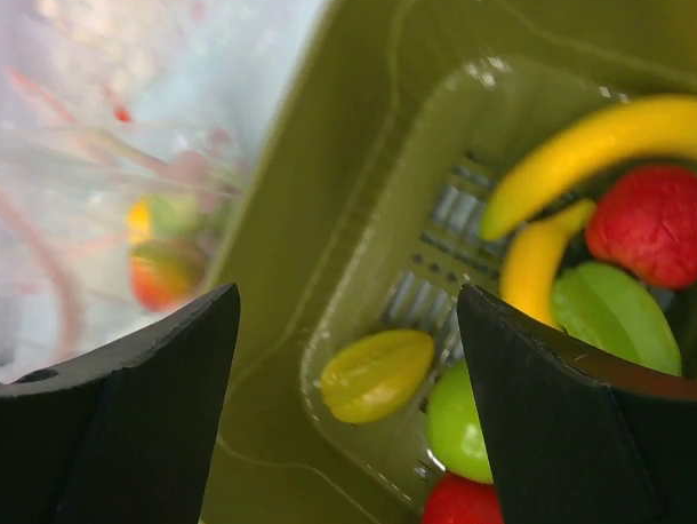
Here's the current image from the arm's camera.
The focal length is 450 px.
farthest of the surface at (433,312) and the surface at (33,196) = surface at (33,196)
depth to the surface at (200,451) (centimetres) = 12
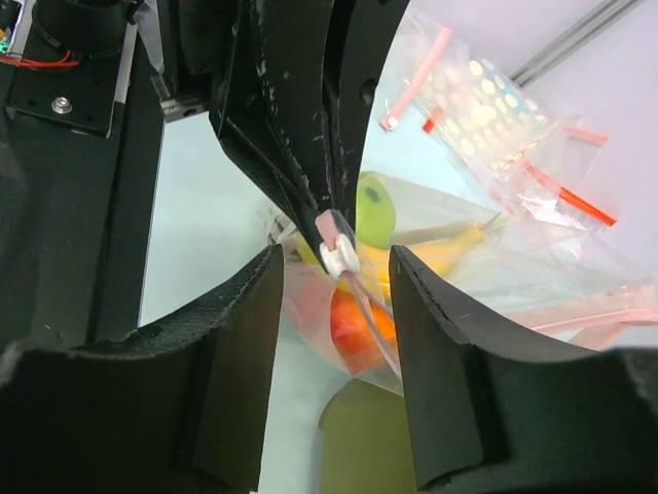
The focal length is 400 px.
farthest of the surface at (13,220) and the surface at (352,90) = surface at (13,220)
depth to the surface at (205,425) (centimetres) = 8
